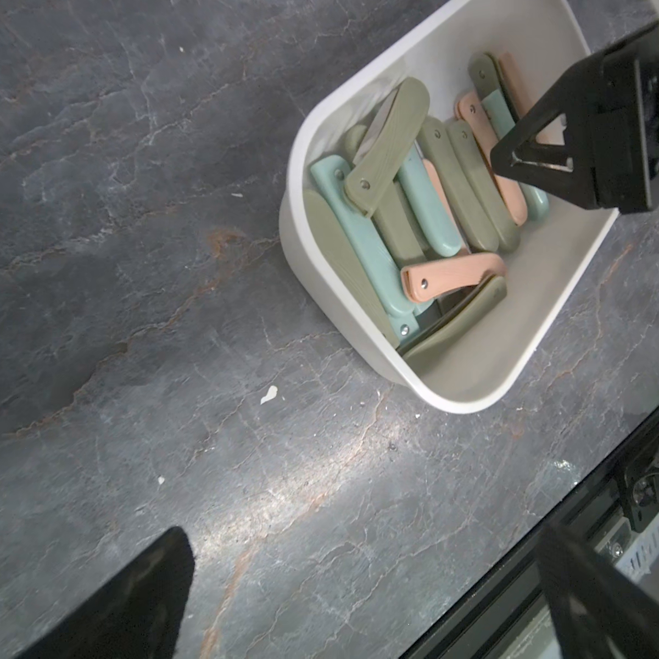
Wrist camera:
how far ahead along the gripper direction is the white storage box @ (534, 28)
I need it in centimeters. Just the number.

24.6

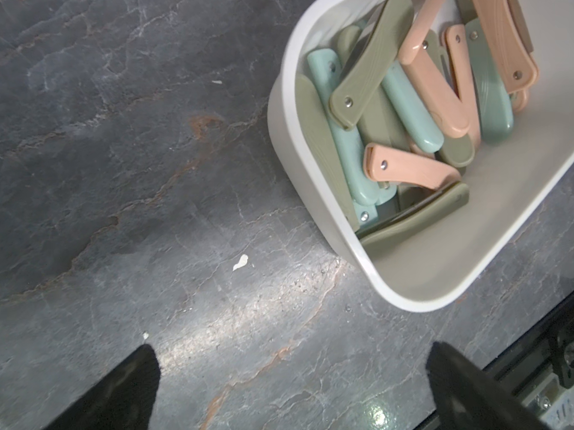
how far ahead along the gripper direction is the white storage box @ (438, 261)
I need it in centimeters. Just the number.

8.2

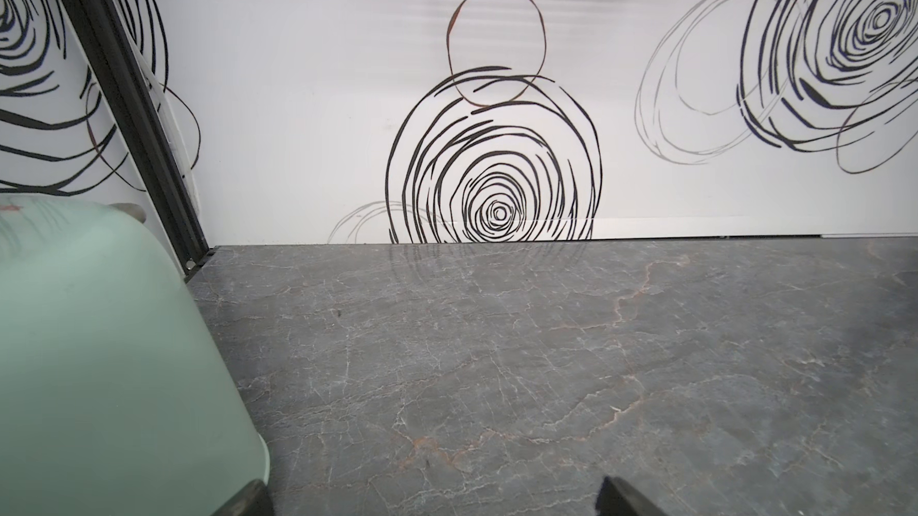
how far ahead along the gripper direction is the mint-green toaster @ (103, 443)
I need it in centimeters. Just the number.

2.0

